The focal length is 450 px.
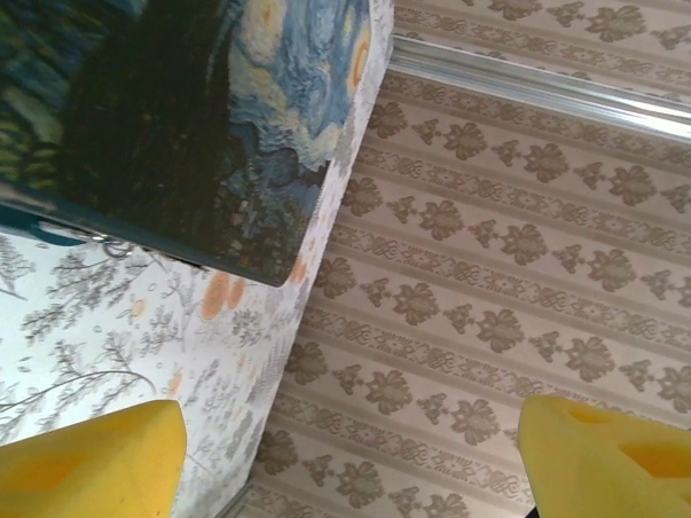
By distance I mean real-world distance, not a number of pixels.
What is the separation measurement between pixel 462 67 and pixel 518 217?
26.7cm

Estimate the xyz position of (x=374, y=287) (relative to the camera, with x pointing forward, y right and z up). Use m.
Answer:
(0.710, 0.045, -0.044)

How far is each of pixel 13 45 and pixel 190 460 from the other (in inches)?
15.55

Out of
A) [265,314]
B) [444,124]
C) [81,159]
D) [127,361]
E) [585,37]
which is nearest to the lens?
[81,159]

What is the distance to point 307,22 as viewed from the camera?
13.0 cm

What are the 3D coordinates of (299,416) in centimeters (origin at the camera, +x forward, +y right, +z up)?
(68.2, -7.0, -24.0)

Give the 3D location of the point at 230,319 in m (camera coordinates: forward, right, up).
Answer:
(0.368, -0.094, -0.049)

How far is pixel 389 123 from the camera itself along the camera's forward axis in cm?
75.5

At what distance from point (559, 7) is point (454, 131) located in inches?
8.86

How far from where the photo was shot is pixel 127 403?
24.8 centimetres

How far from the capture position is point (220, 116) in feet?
0.323

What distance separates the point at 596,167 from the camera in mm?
715

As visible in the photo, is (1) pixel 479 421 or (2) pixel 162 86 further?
(1) pixel 479 421

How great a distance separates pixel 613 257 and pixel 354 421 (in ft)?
1.554

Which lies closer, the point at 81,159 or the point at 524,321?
the point at 81,159

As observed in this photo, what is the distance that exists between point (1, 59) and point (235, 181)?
0.227ft

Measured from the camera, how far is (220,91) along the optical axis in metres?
0.095

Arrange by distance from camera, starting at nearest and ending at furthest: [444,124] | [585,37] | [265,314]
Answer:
[265,314] < [585,37] < [444,124]

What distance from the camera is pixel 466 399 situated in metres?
0.674

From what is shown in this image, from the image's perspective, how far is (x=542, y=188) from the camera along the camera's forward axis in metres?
0.717

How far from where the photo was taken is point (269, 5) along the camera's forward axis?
10.4 centimetres

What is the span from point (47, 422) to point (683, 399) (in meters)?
0.789

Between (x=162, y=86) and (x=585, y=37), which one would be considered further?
(x=585, y=37)
